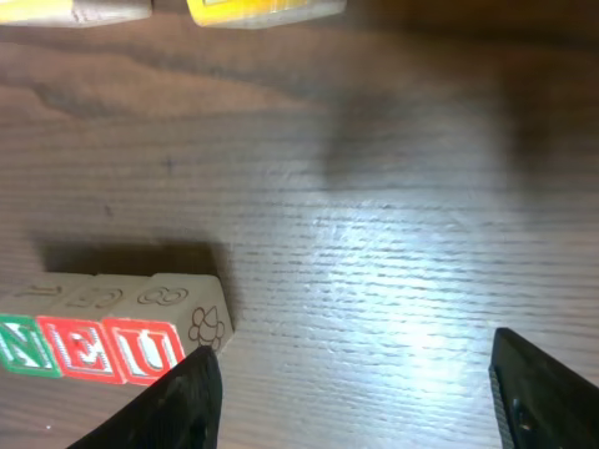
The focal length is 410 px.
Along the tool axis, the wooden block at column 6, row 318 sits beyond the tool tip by 5.0 centimetres.
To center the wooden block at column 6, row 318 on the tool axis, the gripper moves 12.8 centimetres to the left and 2.5 centimetres down.
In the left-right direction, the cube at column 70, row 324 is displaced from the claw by 9.9 centimetres to the left.
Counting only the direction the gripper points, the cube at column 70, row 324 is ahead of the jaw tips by 4.4 centimetres.
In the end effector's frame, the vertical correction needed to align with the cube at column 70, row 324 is 2.3 centimetres down.
